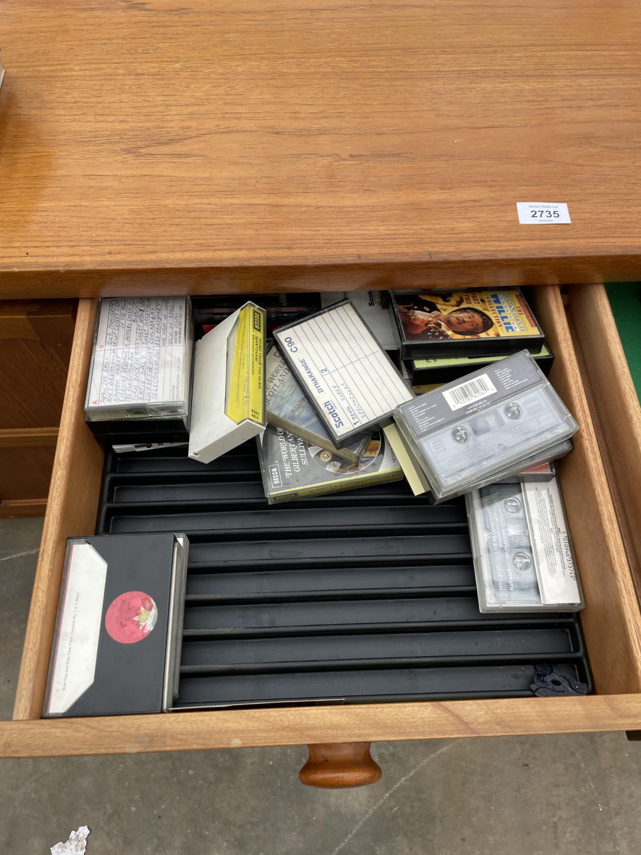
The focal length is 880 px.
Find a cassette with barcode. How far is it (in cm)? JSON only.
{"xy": [484, 424], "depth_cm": 60.5}
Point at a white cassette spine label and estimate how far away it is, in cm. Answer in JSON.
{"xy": [77, 629], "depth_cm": 54.9}
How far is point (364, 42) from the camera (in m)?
0.698
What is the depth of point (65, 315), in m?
0.629
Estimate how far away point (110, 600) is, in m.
0.557
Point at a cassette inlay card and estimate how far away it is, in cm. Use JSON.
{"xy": [343, 372], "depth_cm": 62.4}
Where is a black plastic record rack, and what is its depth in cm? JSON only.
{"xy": [329, 589], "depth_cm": 60.0}
